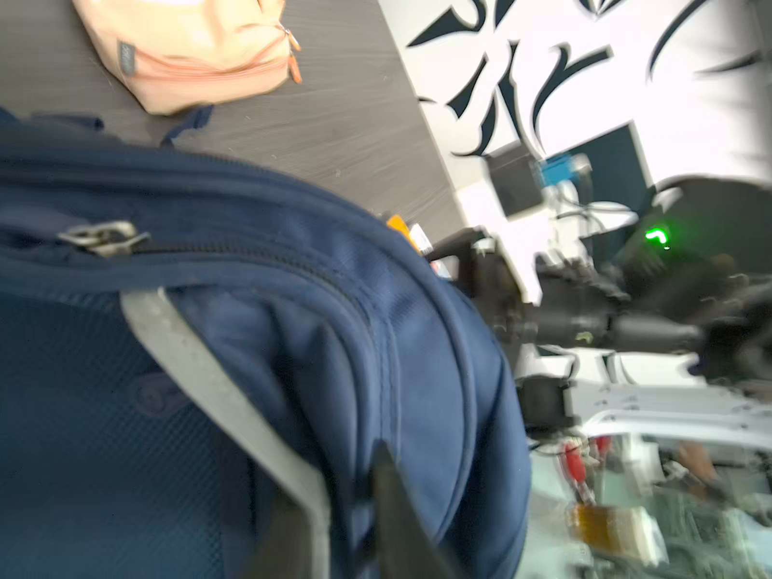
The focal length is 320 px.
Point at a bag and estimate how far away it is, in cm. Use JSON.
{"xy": [188, 53], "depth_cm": 31.8}
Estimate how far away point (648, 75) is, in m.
0.52
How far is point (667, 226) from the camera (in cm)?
15.7
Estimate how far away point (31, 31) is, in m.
0.25
